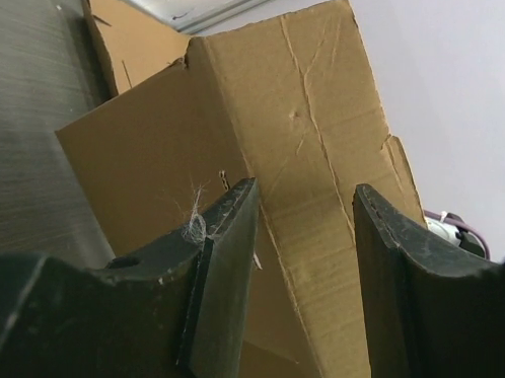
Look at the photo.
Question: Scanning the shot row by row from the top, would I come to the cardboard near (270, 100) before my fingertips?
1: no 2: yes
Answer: 2: yes

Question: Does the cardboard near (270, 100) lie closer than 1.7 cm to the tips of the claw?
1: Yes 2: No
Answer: 2: No

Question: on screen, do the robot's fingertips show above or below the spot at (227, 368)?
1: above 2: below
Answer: 1: above

